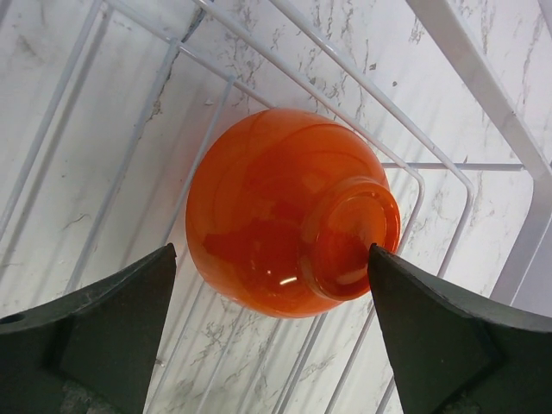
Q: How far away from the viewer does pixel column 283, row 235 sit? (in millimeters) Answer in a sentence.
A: The range from the camera to pixel column 283, row 235 is 132 mm.
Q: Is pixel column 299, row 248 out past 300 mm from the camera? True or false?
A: false
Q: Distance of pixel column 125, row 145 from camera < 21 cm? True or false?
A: true
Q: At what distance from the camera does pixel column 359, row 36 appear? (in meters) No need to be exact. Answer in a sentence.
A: The range from the camera to pixel column 359, row 36 is 0.22 m.
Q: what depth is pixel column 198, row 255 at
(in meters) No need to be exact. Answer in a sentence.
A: The range from the camera to pixel column 198, row 255 is 0.15 m.
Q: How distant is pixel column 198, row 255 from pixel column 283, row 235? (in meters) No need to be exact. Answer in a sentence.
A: The segment joining pixel column 283, row 235 and pixel column 198, row 255 has a length of 0.05 m.
